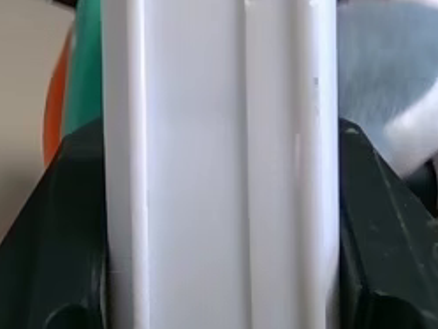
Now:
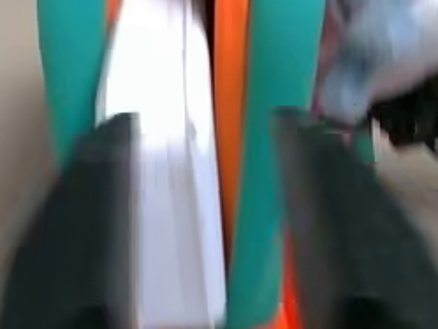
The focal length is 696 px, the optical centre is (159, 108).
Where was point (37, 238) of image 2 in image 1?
on the gripper
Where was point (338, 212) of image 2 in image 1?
on the gripper
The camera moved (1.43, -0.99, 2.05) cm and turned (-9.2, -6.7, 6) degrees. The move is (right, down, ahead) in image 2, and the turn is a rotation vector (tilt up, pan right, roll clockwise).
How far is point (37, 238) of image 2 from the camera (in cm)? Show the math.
In image 1: it moves with the camera, so can't triangulate
Estimated depth ~ 8.8 cm
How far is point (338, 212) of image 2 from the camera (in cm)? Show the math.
In image 1: it moves with the camera, so can't triangulate
Estimated depth ~ 9.2 cm
